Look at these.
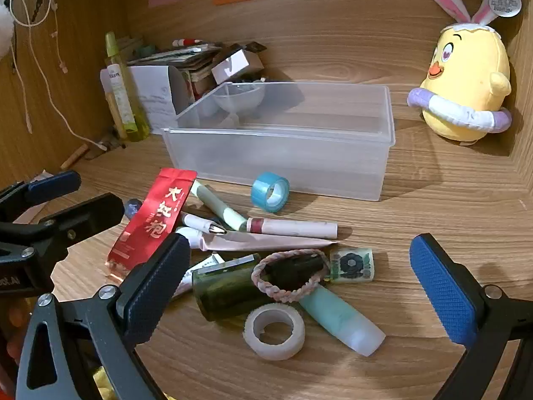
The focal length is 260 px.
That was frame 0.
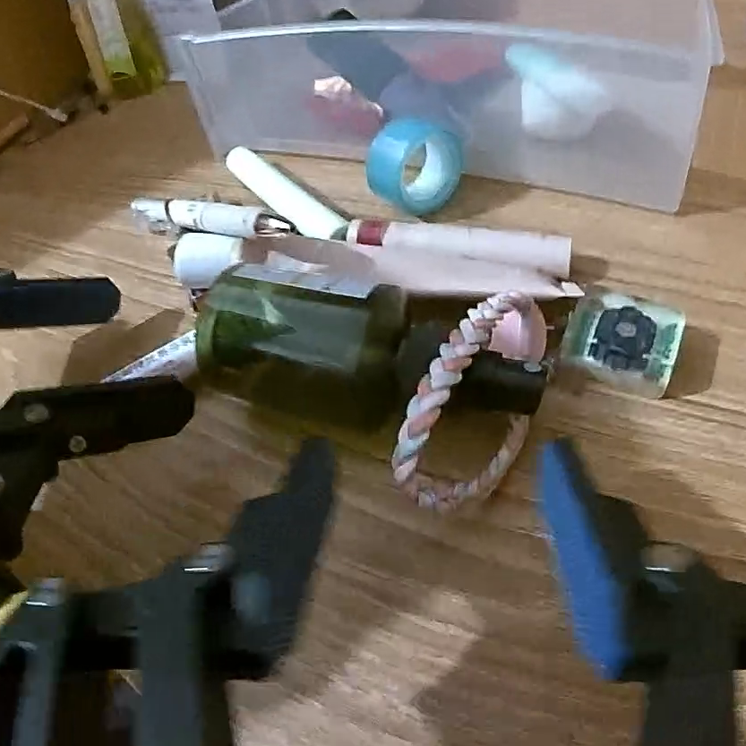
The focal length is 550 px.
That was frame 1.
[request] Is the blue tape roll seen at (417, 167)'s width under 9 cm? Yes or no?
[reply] Yes.
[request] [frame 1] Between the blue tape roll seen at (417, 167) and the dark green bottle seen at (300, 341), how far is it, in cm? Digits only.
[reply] 12.0
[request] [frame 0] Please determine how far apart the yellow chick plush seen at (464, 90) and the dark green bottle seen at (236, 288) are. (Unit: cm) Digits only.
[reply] 32.7
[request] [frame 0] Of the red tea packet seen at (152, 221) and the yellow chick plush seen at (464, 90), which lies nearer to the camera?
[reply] red tea packet
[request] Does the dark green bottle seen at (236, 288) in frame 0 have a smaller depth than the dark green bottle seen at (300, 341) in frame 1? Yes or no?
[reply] No.
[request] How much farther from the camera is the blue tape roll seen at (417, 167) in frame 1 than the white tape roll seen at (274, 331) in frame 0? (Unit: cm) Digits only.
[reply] 6.9
